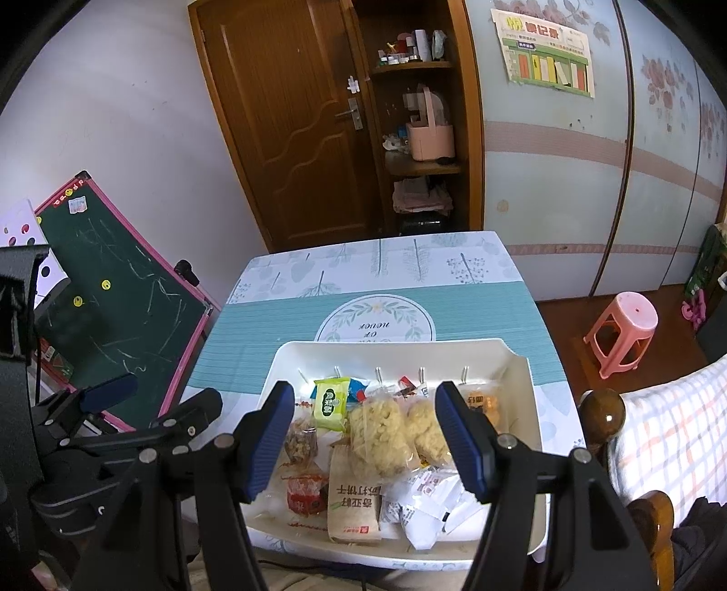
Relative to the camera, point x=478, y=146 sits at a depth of 764 mm.
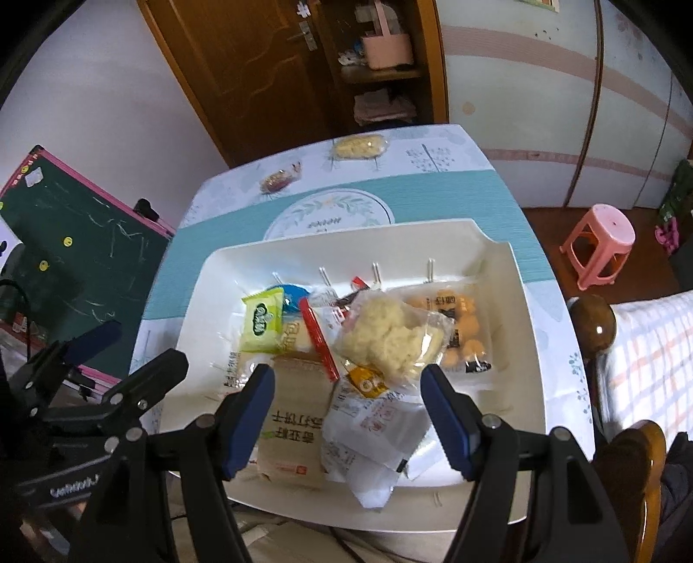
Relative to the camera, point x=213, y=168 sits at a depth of 1390 mm.
